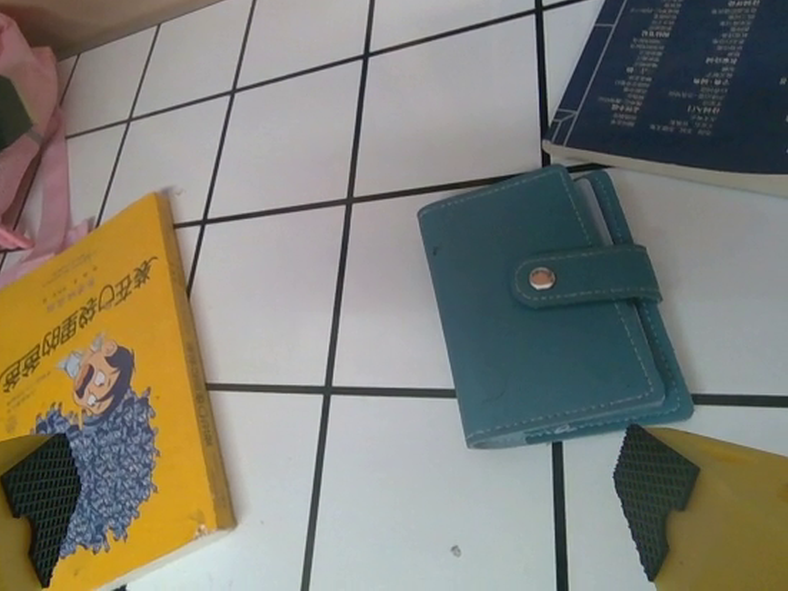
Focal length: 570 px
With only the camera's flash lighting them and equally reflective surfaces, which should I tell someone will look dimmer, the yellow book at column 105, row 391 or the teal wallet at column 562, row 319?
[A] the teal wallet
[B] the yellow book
[B]
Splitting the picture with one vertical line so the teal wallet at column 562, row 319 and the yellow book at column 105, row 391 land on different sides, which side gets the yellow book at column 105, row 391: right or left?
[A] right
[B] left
[B]
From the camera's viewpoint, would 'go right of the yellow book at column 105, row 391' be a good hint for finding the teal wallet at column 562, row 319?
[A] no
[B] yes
[B]
